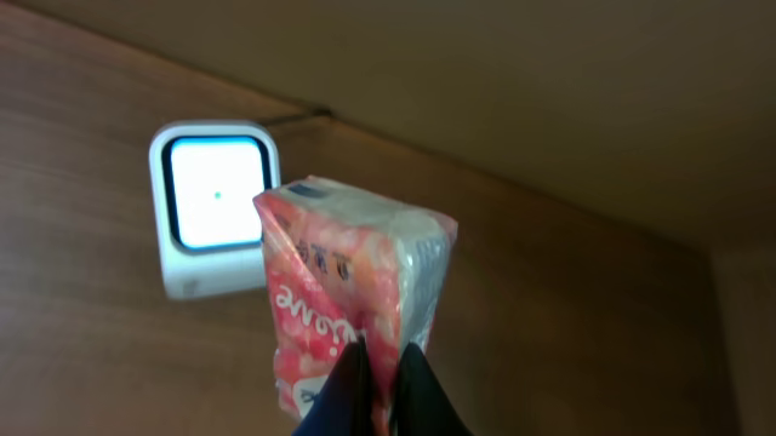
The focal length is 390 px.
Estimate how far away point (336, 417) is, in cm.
6.0
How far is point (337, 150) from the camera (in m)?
0.421
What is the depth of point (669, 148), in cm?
39.7
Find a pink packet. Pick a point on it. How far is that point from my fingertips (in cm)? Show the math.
Where the fingertips would meet: pixel (383, 361), depth ~ 9.5 cm
Pink packet: pixel (357, 246), depth ~ 8.3 cm
Ahead = object depth - fingertip depth = 8.3 - 9.5 = -1.2 cm
Right of the fingertips ~ -0.5 cm
Down from the fingertips ~ -2.9 cm
Distance = sqrt(ahead**2 + right**2 + down**2) = sqrt((-1.2)**2 + (-0.5)**2 + (-2.9)**2) = 3.2 cm
